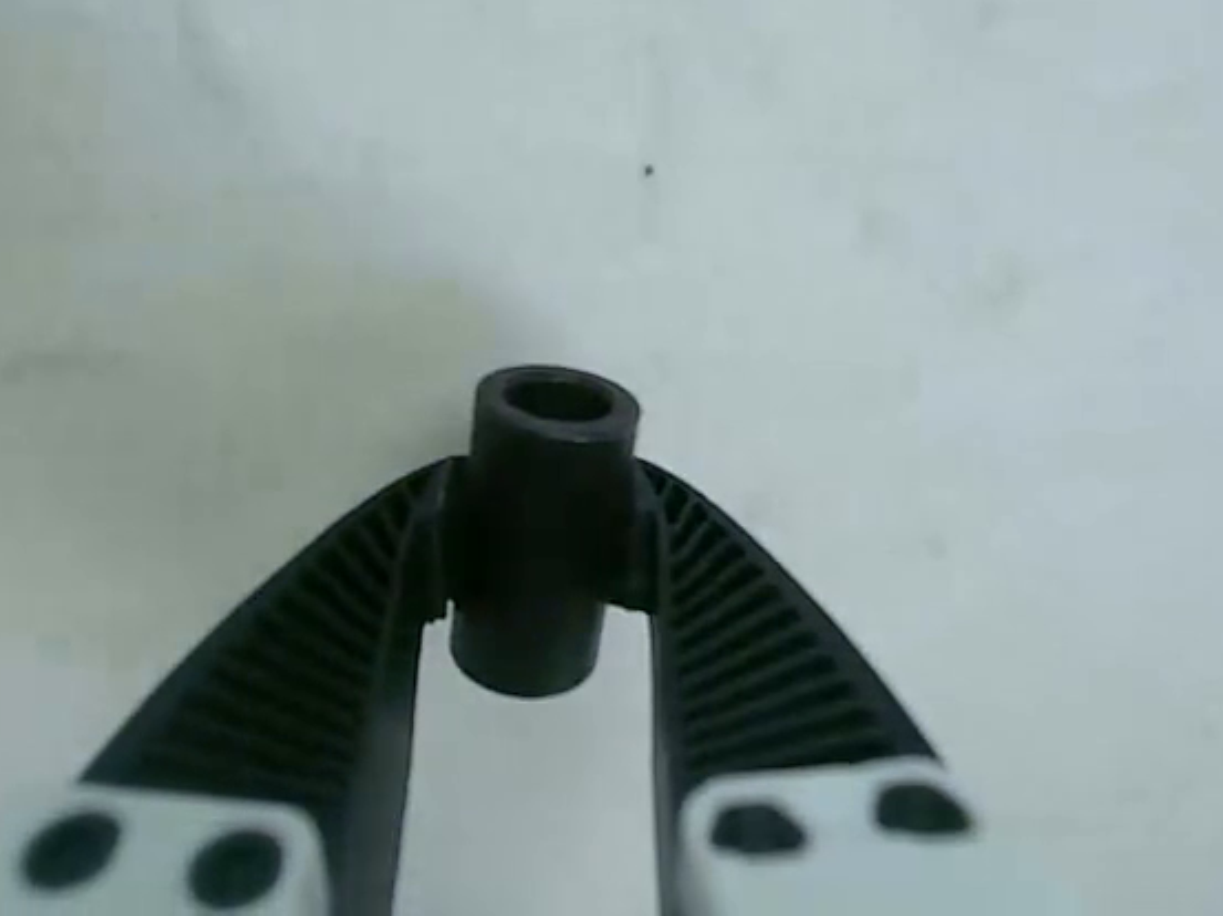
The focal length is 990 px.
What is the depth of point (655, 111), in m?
0.120
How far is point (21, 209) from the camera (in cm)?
12.5
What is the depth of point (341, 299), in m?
0.129
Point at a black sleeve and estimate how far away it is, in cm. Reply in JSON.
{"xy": [549, 521], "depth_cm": 11.4}
